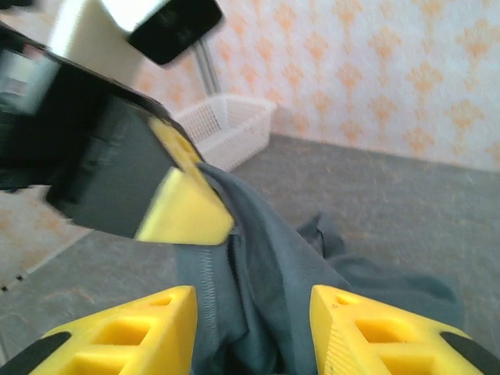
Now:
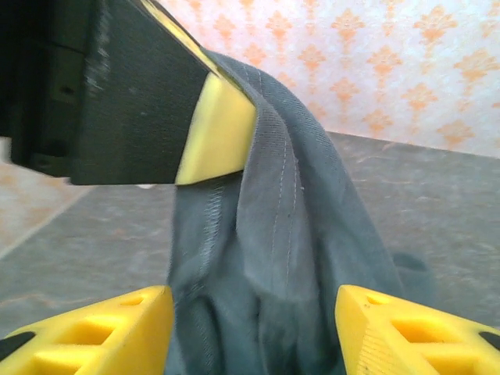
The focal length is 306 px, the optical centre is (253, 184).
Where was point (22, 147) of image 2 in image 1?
moved
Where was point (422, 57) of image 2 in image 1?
[465, 73]
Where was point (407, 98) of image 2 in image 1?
[450, 116]
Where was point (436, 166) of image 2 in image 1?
[483, 188]
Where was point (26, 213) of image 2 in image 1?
hidden
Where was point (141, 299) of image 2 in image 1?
on the gripper
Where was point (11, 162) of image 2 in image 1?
moved
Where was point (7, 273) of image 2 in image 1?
[59, 269]
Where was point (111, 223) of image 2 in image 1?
hidden
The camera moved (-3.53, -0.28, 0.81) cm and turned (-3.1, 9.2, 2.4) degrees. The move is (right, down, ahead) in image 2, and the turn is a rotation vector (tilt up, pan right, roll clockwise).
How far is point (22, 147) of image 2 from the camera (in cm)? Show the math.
Match in image 1: it moved, so can't triangulate
Depth by eye ≈ 9.3 cm
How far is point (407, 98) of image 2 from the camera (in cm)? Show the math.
Match in image 1: (450, 116)
Lens distortion: small
With the camera's turn undone = (450, 116) rotated by (3.1, -9.2, -2.4) degrees = (386, 98)
Disparity in x = 386 − 407 = -21 px
Pixels from centre = 386 − 253 = 133 px
Depth = (focal length × move right − pixels from centre × move ahead) ÷ disparity = (306 × (-3.53) − 133 × 0.81) ÷ (-21) = (-1080.18 − 107.73) ÷ (-21) = -1187.91 ÷ (-21) = 56.6 cm
